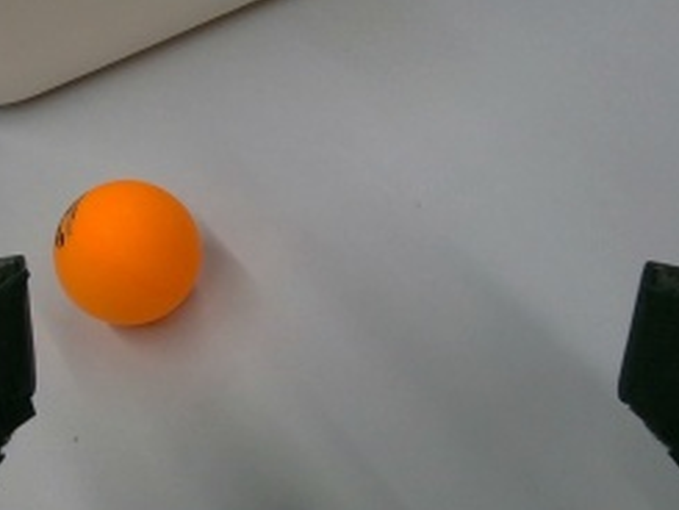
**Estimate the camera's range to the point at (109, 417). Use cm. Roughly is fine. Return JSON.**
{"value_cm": 16}

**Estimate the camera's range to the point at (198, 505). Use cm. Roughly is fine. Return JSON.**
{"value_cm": 15}

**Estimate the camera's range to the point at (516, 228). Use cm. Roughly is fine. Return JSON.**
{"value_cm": 20}

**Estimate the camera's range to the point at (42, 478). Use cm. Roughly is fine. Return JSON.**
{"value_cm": 15}

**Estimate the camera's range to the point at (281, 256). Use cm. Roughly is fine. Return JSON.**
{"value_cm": 19}

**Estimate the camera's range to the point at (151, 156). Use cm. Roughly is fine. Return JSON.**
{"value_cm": 21}

